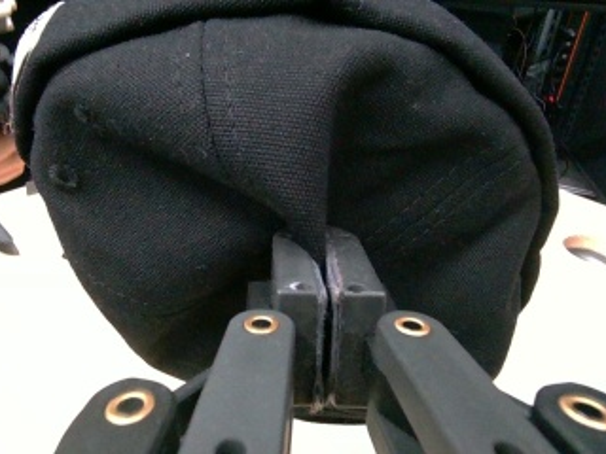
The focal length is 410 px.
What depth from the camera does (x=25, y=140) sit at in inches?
3.96

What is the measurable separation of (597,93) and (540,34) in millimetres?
305

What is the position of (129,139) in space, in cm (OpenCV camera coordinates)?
(-3.7, -1.9, 8.5)

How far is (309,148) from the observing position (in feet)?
0.270

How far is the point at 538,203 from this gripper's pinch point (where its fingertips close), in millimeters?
65

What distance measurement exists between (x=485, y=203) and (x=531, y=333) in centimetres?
27.0

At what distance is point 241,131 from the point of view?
0.262ft

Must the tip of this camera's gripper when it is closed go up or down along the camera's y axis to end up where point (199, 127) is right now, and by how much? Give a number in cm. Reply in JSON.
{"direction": "up", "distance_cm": 2.6}

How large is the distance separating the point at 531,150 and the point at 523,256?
30 mm

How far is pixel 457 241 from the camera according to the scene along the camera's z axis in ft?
0.365

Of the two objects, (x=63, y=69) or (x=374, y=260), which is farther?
(x=374, y=260)

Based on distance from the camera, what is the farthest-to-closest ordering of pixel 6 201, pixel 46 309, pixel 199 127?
pixel 6 201 → pixel 46 309 → pixel 199 127

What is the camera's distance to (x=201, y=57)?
82mm

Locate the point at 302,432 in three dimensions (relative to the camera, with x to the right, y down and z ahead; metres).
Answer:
(-0.001, 0.134, 0.268)

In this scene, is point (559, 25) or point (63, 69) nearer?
point (63, 69)

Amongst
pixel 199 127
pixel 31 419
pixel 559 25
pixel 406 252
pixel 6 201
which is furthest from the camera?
pixel 559 25

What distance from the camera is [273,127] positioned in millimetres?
80

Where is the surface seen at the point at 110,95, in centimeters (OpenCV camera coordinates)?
(-3.9, -2.7, 8.1)

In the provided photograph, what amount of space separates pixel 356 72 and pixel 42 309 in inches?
15.65

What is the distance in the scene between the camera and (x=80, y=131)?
0.086 metres

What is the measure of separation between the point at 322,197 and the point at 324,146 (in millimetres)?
11

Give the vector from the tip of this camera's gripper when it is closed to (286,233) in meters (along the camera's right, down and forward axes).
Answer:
(-0.004, -0.005, -0.017)

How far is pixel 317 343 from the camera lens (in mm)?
78

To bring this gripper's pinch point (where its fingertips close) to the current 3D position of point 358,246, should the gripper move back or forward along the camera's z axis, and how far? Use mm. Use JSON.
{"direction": "back", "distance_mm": 18}

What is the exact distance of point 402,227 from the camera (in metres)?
0.106

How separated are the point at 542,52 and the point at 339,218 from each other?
1.959 metres

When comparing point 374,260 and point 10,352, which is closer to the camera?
point 374,260
